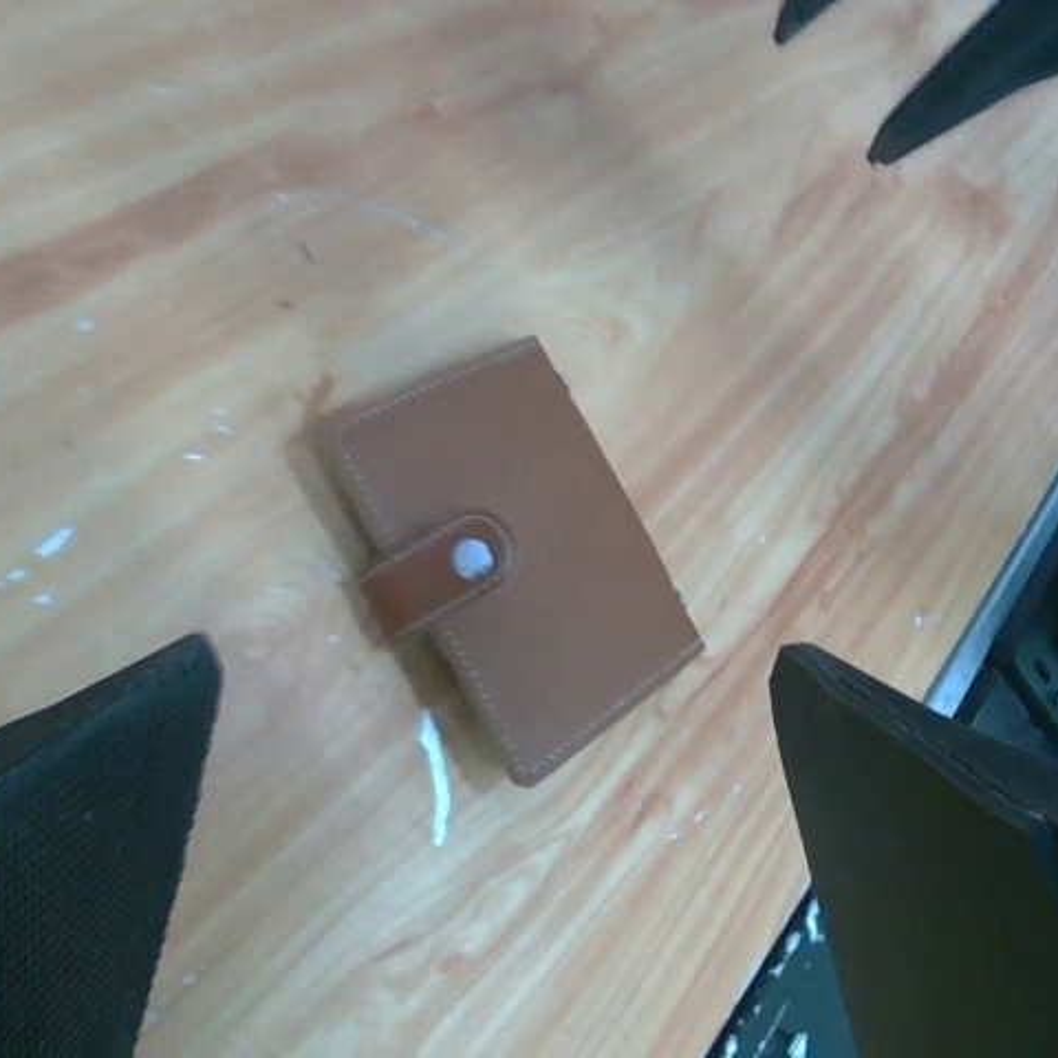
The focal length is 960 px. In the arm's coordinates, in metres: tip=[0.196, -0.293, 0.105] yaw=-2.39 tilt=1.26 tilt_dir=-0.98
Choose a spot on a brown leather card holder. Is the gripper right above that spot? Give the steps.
Brown leather card holder: pixel (519, 574)
Where the gripper would land: (315, 734)
Gap right in the image ~ 0.046 m
Gap up in the image ~ 0.043 m
Image right, in the arm's axes = (cos(yaw), sin(yaw)) = (cos(-2.39), sin(-2.39)) = (-0.731, -0.683)
Image up, in the arm's axes = (-sin(yaw), cos(yaw)) = (0.683, -0.731)
Move = gap right * image right + gap up * image up = 0.046 * (-0.731, -0.683) + 0.043 * (0.683, -0.731) = (-0.004, -0.063) m
Goal = tip + move = (0.196, -0.293) + (-0.004, -0.063) = (0.192, -0.356) m
Distance to move = sqrt((-0.004)**2 + (-0.063)**2) = 0.063 m
Lined up (within 0.02 m)? 0.063 >= 0.02, so no
